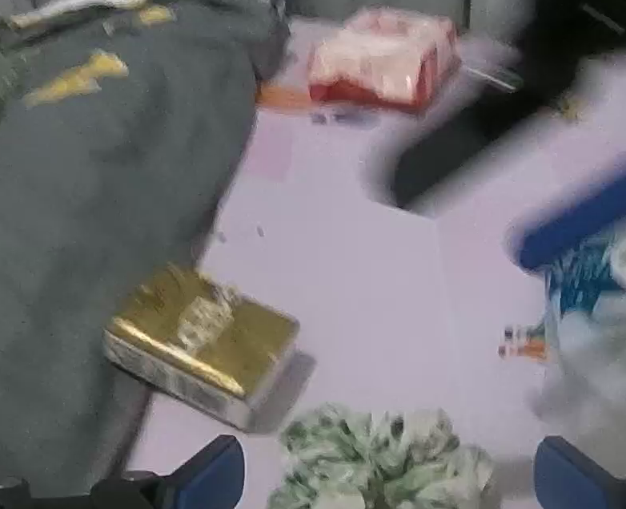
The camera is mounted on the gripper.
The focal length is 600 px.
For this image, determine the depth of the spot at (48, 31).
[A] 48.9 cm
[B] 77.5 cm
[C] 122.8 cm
B
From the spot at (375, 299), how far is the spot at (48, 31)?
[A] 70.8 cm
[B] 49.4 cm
A
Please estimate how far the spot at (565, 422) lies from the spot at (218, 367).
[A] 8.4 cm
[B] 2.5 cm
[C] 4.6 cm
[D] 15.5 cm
D
